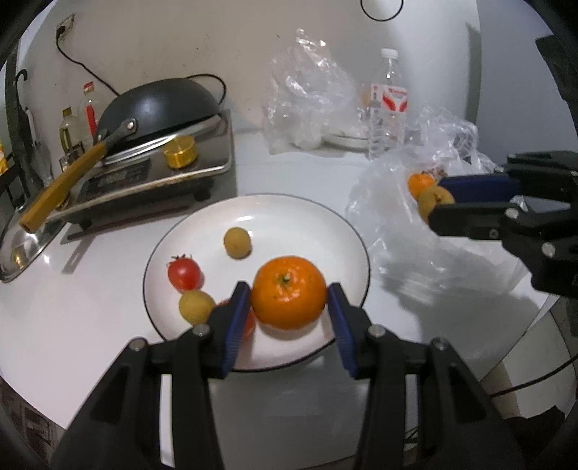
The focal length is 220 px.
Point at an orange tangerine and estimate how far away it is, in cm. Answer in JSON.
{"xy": [288, 292], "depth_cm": 10.6}
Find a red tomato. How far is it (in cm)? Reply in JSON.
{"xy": [184, 276], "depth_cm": 15.4}
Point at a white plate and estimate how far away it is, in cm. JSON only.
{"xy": [307, 224], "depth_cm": 21.4}
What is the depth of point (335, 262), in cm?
18.3
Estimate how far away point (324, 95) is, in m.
0.314
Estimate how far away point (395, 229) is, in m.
0.185
